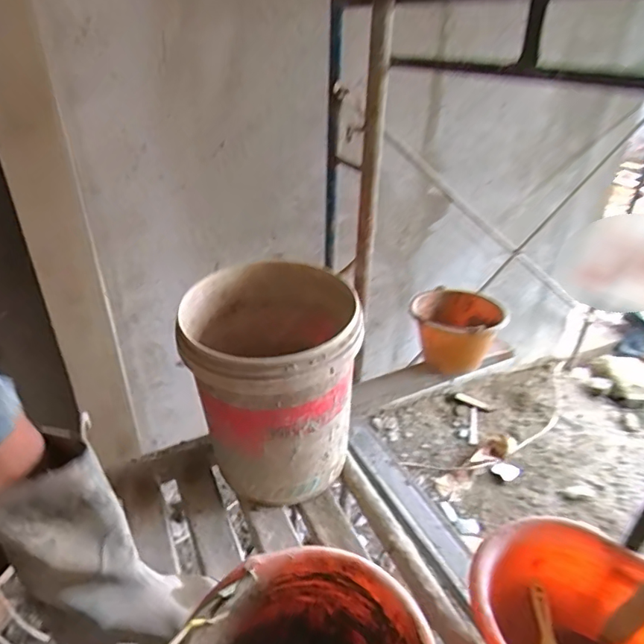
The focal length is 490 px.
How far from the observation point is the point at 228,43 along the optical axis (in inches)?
53.34

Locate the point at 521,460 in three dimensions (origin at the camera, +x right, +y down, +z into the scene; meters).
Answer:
(0.904, 0.627, 2.212)

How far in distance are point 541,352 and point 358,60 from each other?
1.929m

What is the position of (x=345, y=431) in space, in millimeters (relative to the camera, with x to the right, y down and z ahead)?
(45, 210, 933)

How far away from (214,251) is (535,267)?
1444 millimetres

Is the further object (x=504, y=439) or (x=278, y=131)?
(x=504, y=439)

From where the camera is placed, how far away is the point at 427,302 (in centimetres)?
139.3

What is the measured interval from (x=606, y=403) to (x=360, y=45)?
2292mm

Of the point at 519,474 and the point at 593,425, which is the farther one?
the point at 593,425

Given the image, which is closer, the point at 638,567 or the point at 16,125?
the point at 638,567

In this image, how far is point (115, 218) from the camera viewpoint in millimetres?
1461

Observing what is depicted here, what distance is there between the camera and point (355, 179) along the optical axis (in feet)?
4.849

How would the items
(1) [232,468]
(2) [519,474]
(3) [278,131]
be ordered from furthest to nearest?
(2) [519,474] > (3) [278,131] > (1) [232,468]

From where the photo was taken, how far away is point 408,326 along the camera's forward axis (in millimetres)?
2072

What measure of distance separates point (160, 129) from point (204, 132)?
0.125 metres

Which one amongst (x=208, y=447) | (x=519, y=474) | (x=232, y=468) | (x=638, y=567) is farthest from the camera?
(x=519, y=474)

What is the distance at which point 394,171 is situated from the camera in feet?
5.025

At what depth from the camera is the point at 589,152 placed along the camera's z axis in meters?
1.861

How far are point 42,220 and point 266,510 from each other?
80.8cm

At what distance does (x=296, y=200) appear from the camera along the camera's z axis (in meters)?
1.734

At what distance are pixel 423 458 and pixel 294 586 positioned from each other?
64.01 inches

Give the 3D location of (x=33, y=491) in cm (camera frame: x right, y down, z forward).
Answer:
(-31.7, 18.6, 53.5)

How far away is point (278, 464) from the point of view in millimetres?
849
